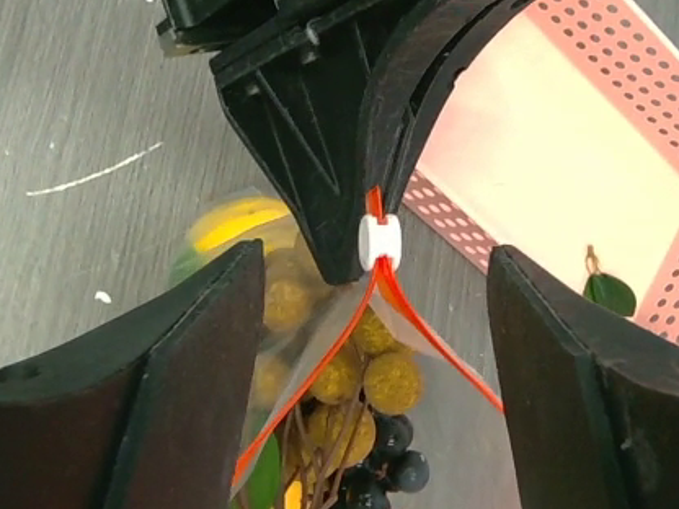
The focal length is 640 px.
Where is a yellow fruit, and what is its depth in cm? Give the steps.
Location: (394, 384)
Edges: (385, 353), (400, 413)
Span in pixels = √((400 − 385)² + (413 − 353)²) = 62 px
Physical span ≈ 2.1 cm
Depth = focal length × physical span / span in pixels = 640 × 2.1 / 62 = 21.7 cm
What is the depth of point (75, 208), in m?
0.370
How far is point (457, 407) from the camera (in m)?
0.450
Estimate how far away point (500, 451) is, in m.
0.459
